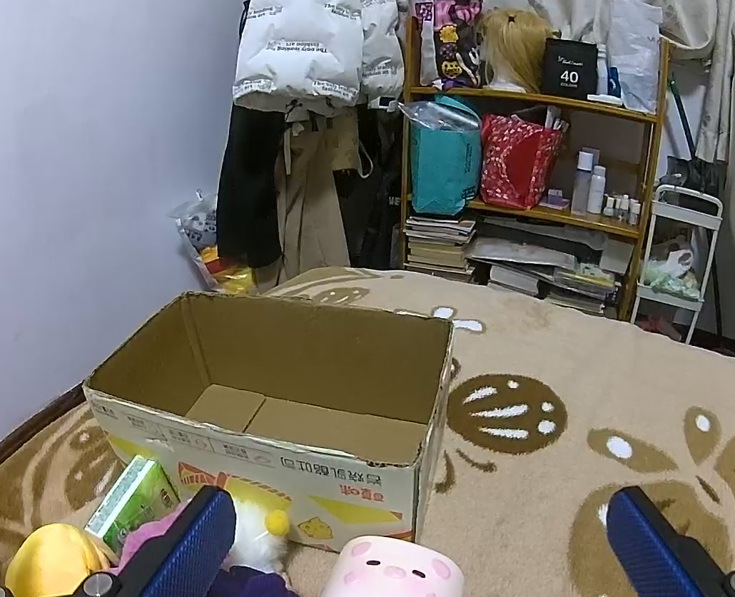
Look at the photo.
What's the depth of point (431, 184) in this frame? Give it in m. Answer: 1.173m.
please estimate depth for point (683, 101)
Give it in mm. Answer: 985mm.
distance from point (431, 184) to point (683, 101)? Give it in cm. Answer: 83.8cm.
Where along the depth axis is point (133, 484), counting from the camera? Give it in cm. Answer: 25.5cm.
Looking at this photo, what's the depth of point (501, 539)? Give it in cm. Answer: 26.6cm.
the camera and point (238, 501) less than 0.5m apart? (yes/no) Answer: Yes.
